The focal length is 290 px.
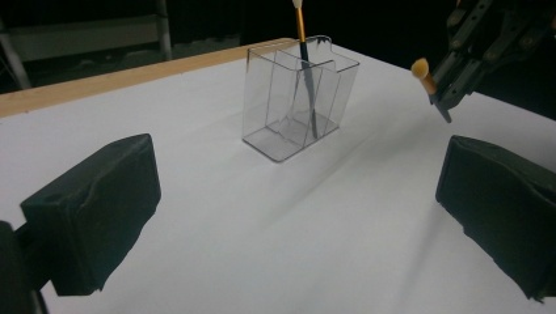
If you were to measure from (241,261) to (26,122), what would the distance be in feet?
0.93

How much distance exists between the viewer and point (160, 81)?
0.42 meters

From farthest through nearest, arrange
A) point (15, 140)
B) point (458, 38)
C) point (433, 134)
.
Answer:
point (433, 134), point (15, 140), point (458, 38)

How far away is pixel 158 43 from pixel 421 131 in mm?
2193

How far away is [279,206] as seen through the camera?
10.04 inches

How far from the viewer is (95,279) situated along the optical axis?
0.200 feet

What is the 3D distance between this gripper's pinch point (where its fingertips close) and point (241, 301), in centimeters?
12.8

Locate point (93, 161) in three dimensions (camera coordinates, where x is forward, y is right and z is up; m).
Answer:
(0.069, -0.045, -0.001)

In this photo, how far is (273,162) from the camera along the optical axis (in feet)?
0.99

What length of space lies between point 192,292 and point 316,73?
0.673 ft

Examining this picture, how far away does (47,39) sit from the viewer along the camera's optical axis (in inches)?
55.16

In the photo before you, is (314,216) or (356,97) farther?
(356,97)

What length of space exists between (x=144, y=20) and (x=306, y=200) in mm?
1842

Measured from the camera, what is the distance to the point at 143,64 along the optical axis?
200.1 centimetres

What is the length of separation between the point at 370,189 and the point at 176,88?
297mm

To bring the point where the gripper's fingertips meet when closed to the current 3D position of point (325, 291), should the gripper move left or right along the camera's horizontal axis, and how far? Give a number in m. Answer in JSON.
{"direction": "right", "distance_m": 0.028}

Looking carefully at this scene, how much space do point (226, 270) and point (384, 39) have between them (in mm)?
1192

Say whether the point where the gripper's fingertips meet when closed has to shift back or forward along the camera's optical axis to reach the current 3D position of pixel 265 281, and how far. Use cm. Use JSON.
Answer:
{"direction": "forward", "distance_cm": 8.9}

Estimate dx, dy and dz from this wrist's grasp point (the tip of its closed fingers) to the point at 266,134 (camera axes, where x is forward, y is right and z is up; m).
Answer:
(0.186, -0.016, 0.019)

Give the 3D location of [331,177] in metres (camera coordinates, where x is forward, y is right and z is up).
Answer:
(0.295, 0.055, -0.021)

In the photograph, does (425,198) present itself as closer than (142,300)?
No

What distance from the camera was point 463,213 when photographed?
74 millimetres

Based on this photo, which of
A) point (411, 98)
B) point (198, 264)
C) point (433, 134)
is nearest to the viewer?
point (198, 264)

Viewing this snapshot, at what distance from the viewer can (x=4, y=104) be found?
13.81 inches

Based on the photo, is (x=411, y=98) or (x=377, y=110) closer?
(x=377, y=110)

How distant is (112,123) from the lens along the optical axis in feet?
1.05

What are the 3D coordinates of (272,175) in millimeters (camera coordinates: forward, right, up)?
(285, -6, -19)
